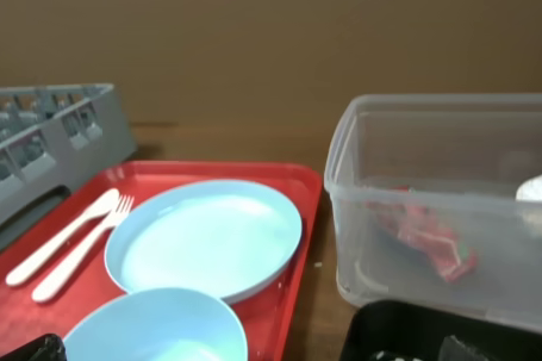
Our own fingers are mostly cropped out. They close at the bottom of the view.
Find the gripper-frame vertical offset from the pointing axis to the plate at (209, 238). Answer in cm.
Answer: 11.2 cm down
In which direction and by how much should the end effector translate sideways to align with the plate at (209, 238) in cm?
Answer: 4.3 cm left
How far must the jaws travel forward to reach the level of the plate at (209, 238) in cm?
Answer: 26.5 cm
